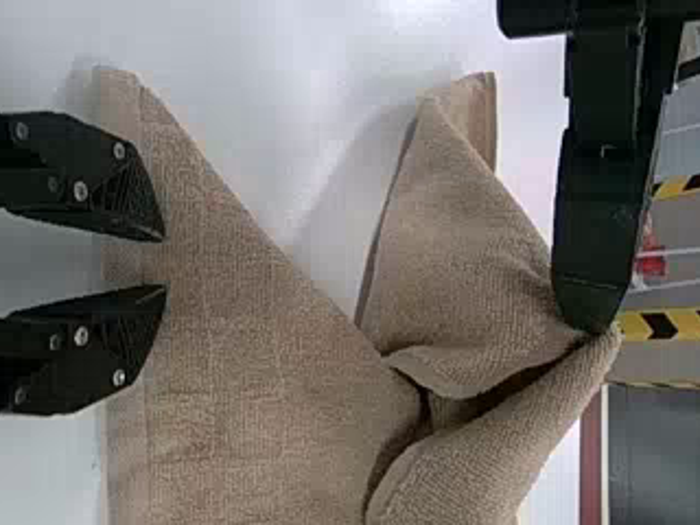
How far is the spot at (668,381) from me, looking through this camera? about 2448 millimetres
how far away is the spot at (241,322) from the camera in this shot about 206 millimetres
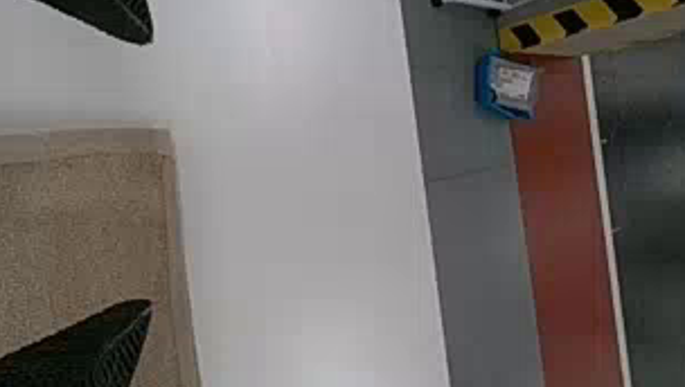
How far is the spot at (188,302) from me, looking through this camera? about 317 millimetres
how far away is the spot at (145,97) from the camera in this shot about 303 millimetres
